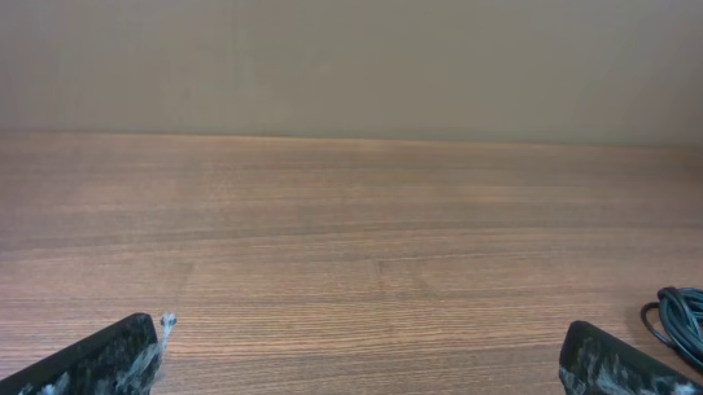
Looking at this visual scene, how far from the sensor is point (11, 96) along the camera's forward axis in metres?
0.56

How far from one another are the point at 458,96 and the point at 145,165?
0.43 metres

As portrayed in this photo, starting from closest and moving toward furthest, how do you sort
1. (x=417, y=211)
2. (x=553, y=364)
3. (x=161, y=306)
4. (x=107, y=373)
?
(x=107, y=373) < (x=553, y=364) < (x=161, y=306) < (x=417, y=211)

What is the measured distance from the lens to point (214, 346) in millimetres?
299

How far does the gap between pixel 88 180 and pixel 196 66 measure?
7.77 inches

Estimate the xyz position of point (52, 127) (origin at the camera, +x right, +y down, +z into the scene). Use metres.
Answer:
(-0.410, -0.097, 0.585)

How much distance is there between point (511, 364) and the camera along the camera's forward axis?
30.0cm

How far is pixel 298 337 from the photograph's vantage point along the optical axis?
0.31 m

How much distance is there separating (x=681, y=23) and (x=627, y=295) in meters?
0.46

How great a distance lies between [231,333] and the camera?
310 millimetres

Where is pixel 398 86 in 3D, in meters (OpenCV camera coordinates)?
(0.068, -0.160, 0.598)

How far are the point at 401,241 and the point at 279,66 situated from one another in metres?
0.31

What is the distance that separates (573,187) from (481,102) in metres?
0.18

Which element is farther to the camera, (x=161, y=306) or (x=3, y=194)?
(x=3, y=194)

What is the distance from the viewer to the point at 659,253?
425 mm

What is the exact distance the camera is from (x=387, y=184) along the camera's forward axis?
511 mm

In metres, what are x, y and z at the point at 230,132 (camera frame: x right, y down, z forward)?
(-0.175, -0.094, 0.614)

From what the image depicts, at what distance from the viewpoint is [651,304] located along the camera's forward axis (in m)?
0.36

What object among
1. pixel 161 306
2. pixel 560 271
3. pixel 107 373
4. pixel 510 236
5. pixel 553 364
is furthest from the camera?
pixel 510 236

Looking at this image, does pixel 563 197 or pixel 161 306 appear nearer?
pixel 161 306

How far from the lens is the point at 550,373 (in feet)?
0.96

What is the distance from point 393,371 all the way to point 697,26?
670 millimetres

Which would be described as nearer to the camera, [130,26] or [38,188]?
[38,188]
